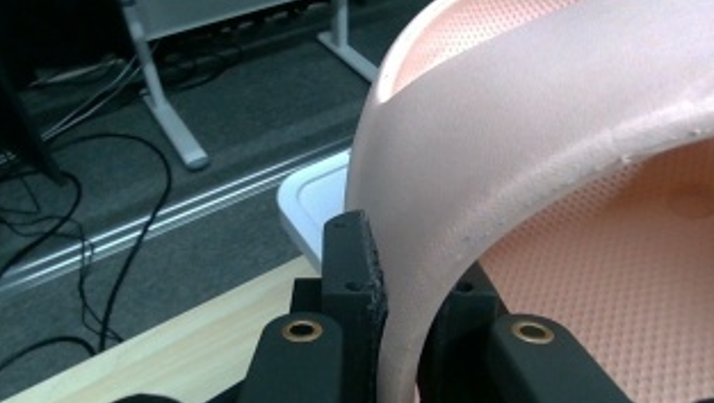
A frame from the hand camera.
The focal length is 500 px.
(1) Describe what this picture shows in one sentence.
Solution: A black gripper holds the rim of a pink, textured container above a light wood surface, with a grey carpeted floor, black cables and pale metal legs in the background.
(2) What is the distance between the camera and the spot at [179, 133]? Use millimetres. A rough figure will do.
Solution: 1577 mm
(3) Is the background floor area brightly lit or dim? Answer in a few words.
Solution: Fairly dim
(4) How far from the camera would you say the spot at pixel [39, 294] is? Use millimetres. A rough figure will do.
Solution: 1186 mm
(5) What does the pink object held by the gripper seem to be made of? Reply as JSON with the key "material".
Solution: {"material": "plastic"}
